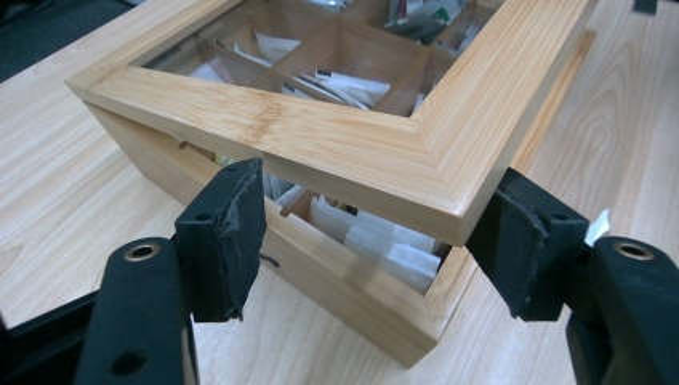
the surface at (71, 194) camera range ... 25.3 centimetres
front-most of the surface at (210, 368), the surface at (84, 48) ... the surface at (210, 368)
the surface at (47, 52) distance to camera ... 146.7 centimetres
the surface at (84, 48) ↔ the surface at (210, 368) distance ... 35.2 centimetres
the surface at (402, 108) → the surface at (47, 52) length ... 187.1 centimetres
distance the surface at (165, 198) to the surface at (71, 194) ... 7.2 centimetres
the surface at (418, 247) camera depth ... 14.8 centimetres
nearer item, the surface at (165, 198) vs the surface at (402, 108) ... the surface at (402, 108)
